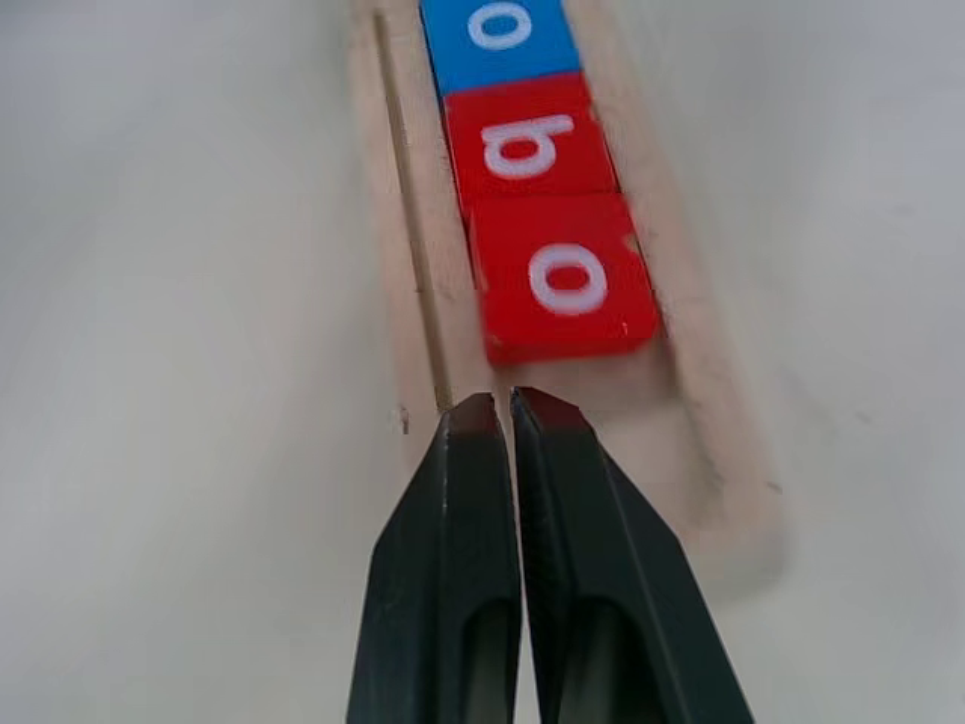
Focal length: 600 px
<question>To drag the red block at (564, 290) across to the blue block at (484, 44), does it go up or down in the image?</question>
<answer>up</answer>
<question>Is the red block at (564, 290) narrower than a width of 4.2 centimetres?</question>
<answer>yes</answer>
